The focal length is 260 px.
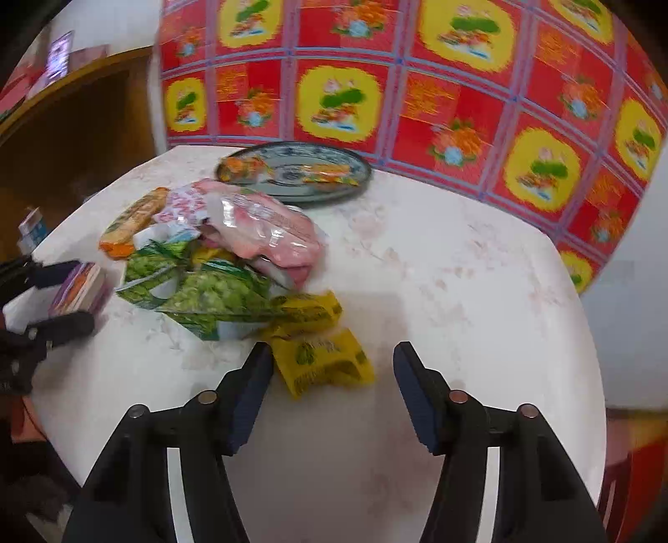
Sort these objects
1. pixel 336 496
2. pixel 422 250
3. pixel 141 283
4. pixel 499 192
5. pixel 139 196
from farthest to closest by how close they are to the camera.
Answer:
1. pixel 499 192
2. pixel 139 196
3. pixel 422 250
4. pixel 141 283
5. pixel 336 496

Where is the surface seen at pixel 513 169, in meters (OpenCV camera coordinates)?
(0.233, -0.144, 0.253)

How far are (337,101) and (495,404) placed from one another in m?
0.358

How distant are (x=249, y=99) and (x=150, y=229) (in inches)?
11.13

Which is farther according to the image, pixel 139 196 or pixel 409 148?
pixel 409 148

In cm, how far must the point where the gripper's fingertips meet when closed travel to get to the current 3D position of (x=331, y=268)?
6.5

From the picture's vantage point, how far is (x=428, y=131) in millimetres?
269

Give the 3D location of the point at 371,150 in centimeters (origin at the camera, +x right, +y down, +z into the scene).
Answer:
(5.0, -17.5, 31.4)

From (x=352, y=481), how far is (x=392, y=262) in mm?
147

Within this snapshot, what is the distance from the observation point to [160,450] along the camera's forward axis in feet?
0.179

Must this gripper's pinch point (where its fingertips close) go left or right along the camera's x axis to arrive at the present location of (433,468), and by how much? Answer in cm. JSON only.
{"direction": "right", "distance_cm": 4.6}

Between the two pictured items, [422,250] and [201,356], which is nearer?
[201,356]

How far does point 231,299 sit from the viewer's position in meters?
0.104

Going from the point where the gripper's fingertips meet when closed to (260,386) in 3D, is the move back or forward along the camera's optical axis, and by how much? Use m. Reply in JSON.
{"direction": "back", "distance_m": 0.031}

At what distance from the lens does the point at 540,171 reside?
0.771ft

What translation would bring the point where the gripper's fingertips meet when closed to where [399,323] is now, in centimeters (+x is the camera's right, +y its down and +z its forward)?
(3.8, -1.1, 2.1)

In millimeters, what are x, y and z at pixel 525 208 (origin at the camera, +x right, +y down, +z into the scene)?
(269, -101, 279)

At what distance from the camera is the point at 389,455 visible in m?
0.096

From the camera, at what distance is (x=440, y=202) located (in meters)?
0.267

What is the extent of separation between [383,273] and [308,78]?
0.285m

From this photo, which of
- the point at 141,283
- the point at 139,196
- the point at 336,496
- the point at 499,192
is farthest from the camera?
the point at 499,192

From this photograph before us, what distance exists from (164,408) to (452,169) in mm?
374

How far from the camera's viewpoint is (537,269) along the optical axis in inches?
7.68

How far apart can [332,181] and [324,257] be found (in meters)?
0.083

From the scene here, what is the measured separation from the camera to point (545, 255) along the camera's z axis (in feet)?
0.693

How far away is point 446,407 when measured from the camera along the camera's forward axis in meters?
0.071

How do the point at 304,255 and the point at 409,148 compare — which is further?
the point at 409,148
